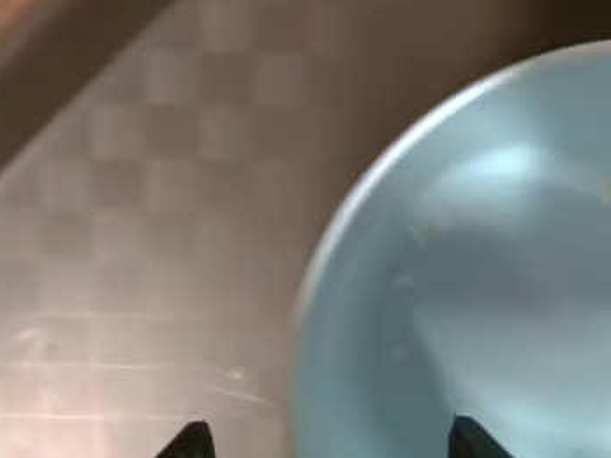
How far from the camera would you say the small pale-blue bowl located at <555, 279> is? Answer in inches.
The small pale-blue bowl located at <555, 279> appears at a camera distance of 5.2 in.
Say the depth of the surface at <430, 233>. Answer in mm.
The distance between the lens and the surface at <430, 233> is 133 mm.
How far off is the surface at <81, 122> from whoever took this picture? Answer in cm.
The surface at <81, 122> sits 13.8 cm from the camera.
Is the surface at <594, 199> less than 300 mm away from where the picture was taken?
yes
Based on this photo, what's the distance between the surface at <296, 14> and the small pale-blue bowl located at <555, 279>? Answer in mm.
The segment joining the surface at <296, 14> and the small pale-blue bowl located at <555, 279> has a length of 88 mm.
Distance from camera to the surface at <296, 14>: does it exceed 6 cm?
yes
